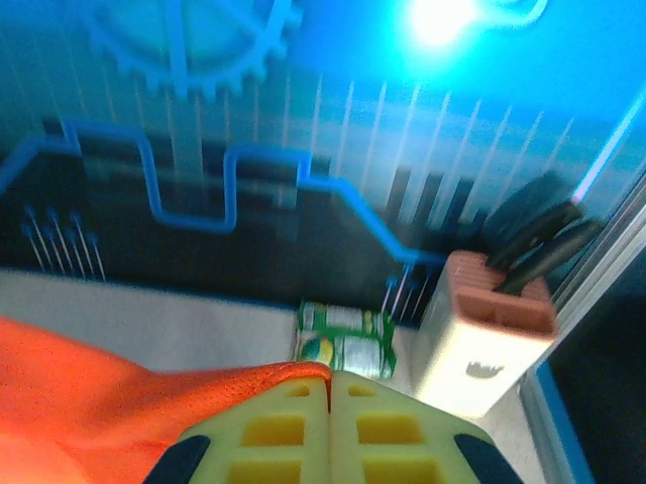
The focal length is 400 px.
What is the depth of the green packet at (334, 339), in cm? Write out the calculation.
Actual span ≈ 15.6 cm
Endpoints: (297, 334), (393, 347)
Span in the image = sqrt((393 - 297)^2 + (347 - 334)^2) = 97 px
Distance from the camera = focal length * actual span / span in the image = 400 * 15.6 / 97 = 64.3 cm
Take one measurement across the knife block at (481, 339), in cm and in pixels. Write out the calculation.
Actual span ≈ 15.4 cm
Endpoints: (425, 316), (535, 361)
Span in the image = sqrt((535 - 425)^2 + (361 - 316)^2) = 119 px
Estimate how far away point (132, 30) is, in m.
0.44
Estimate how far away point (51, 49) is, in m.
0.46
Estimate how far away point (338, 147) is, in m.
0.51
